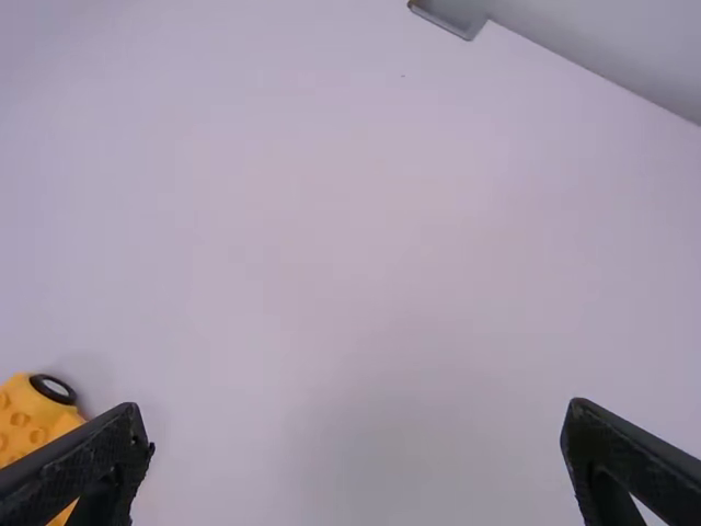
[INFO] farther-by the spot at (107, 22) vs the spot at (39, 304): 7.2 cm.
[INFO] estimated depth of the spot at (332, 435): 25.7 cm.
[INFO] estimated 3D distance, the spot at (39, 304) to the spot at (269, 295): 15.3 cm.
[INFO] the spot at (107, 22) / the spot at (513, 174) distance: 35.0 cm.
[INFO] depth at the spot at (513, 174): 31.1 cm.
